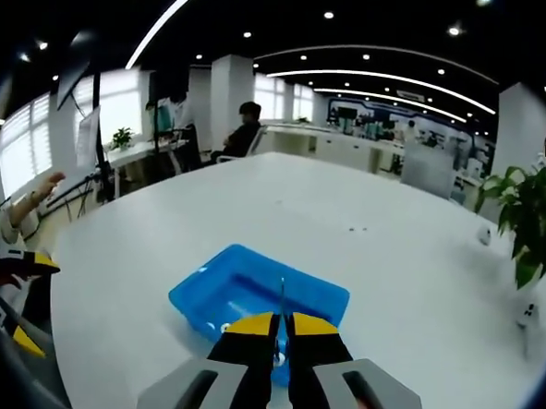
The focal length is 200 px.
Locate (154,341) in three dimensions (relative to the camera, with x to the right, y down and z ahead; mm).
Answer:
(-146, 160, 160)

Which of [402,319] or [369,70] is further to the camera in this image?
[369,70]

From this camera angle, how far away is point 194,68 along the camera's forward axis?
348.6 cm

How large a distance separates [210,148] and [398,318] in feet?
16.009

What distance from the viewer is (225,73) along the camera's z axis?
306.3 centimetres

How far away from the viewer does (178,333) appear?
177 millimetres

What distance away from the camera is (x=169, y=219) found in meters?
0.419

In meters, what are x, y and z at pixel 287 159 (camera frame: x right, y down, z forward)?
(0.073, -0.228, 0.963)

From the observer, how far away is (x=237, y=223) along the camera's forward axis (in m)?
0.409

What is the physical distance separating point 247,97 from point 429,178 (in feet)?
11.981

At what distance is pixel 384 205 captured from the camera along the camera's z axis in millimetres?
515

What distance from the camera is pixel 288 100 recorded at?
541.9 cm

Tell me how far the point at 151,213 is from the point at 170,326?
346 millimetres

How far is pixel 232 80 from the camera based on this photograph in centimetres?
317.4

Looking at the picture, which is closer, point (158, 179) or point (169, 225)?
point (169, 225)

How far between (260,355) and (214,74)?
4.324m

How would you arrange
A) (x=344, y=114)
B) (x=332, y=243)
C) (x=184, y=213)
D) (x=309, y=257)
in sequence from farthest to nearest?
(x=344, y=114) > (x=184, y=213) > (x=332, y=243) > (x=309, y=257)

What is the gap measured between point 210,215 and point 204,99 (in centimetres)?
458.7

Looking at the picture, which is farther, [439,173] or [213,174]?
[439,173]

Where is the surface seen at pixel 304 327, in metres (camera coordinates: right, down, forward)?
(0.014, 0.058, 0.078)

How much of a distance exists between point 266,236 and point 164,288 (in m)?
0.207

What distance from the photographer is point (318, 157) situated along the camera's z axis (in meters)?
2.598

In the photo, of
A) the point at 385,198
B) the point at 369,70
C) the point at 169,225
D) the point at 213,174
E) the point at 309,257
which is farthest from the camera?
the point at 369,70
